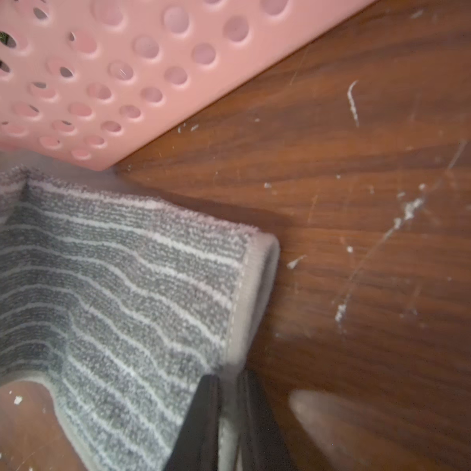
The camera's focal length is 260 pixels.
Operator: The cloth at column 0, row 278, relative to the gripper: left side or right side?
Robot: left
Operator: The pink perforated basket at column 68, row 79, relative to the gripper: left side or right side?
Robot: left
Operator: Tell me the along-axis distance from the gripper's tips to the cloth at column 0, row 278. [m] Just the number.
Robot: 0.05
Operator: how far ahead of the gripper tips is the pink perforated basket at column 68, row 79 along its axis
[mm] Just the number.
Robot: 54
